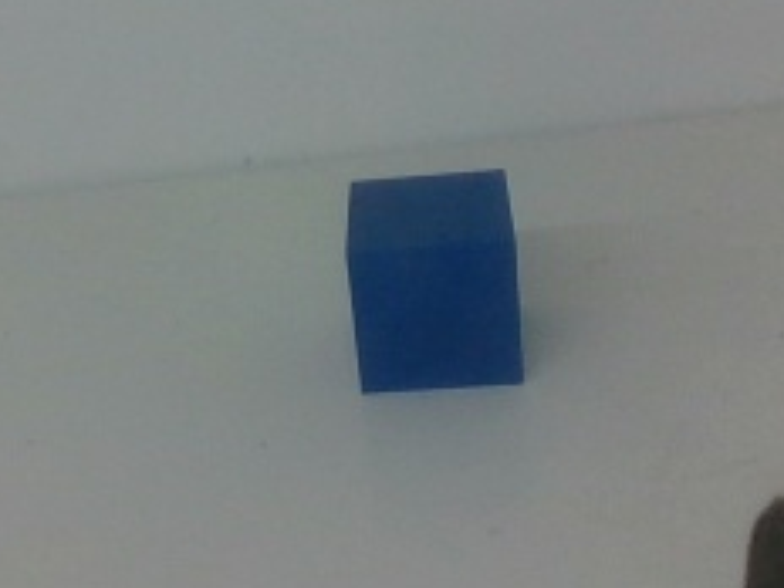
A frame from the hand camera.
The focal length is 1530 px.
Operator: Is the blue cube at (434,288)'s width bigger than 120mm?
[A] Yes
[B] No
Robot: [B]
Operator: Tell me the distance from the viewpoint to the blue cube at (434,288).
[A] 294mm
[B] 1108mm
[C] 712mm
[D] 457mm
Robot: [D]
